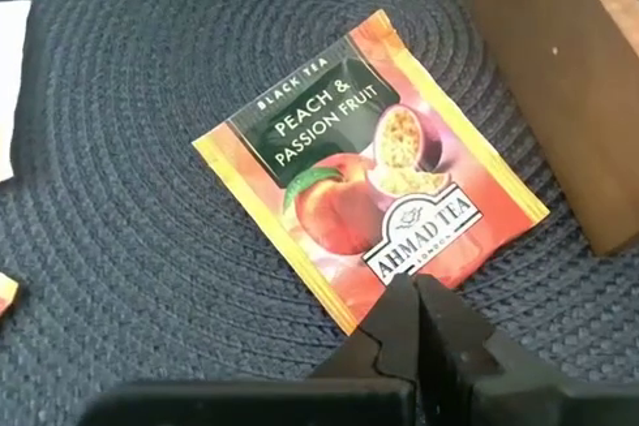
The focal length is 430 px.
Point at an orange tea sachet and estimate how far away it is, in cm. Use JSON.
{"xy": [382, 196], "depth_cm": 11.4}
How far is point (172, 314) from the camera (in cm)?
11.4
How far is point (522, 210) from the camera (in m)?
0.116
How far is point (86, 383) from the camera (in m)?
0.107
